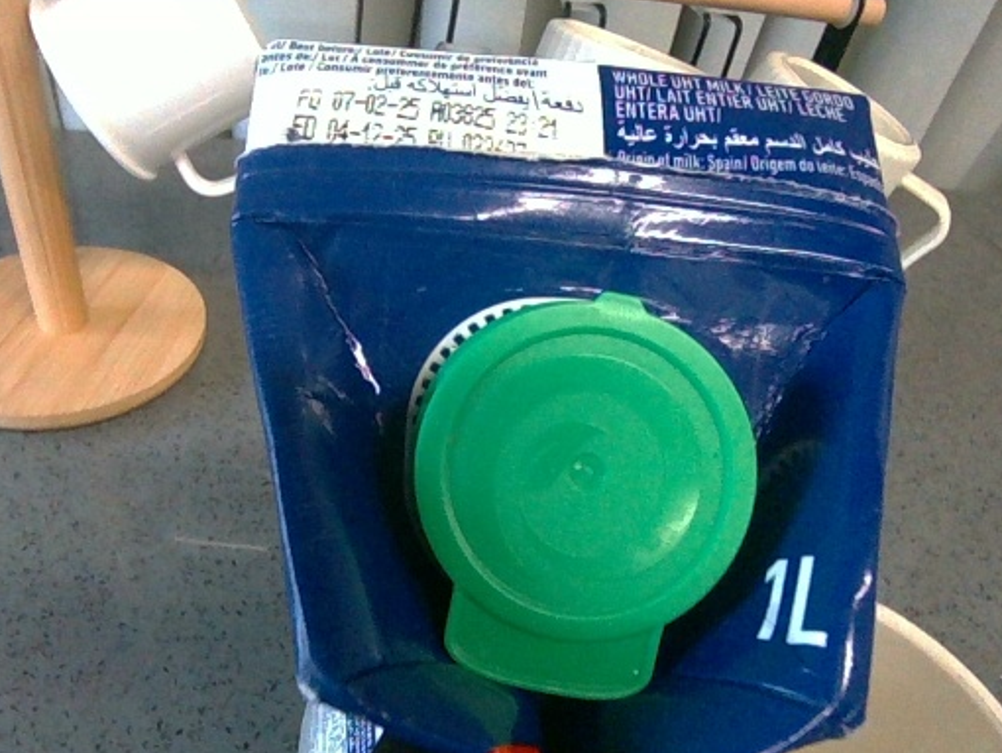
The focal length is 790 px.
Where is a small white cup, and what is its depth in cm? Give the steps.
Pixel: (150, 50)
Opposite edges: (81, 115), (259, 41)
Apparent size = sqrt((259 - 81)^2 + (115 - 41)^2) = 193 px
True size: about 6.8 cm
Distance from the camera = focal length * true size / apparent size = 790 * 6.8 / 193 = 27.8 cm
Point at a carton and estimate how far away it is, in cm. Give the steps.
Pixel: (566, 187)
Opposite edges: (263, 423), (883, 478)
Apparent size = sqrt((883 - 263)^2 + (478 - 423)^2) = 622 px
True size: about 5.6 cm
Distance from the camera = focal length * true size / apparent size = 790 * 5.6 / 622 = 7.1 cm
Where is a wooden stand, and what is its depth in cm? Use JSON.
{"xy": [12, 150], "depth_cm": 29.7}
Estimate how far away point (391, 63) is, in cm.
8.2
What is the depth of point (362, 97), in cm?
8.0
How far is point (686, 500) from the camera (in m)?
0.069
